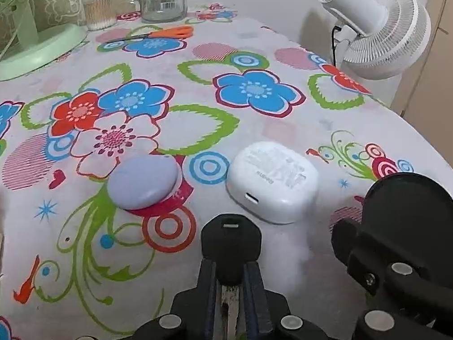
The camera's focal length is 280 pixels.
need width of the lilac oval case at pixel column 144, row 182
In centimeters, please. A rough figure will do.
5 centimeters
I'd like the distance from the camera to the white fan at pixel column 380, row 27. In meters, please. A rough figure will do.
0.48 meters
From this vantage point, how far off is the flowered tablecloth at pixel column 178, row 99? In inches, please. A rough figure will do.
9 inches
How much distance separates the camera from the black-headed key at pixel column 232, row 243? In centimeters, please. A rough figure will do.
13 centimeters
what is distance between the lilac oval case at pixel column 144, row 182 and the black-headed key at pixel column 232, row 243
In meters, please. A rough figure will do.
0.06 meters
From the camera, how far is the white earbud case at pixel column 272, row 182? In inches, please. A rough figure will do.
6 inches
